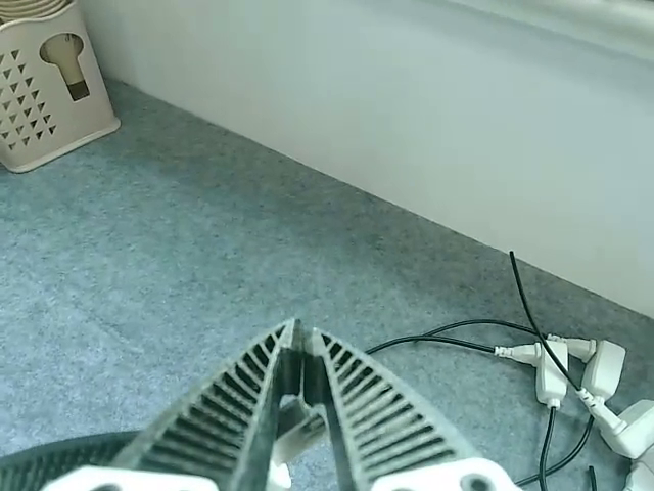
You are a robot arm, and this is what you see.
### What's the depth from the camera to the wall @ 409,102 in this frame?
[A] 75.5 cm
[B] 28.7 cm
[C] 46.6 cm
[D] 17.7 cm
C

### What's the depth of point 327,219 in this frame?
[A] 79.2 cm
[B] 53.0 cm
B

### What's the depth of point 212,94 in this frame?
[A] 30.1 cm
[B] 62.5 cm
B

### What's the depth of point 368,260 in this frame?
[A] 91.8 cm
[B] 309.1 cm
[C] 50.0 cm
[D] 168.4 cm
C

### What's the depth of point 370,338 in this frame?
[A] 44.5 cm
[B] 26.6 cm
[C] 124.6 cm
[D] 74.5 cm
A

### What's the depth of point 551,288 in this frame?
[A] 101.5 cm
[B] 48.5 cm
B

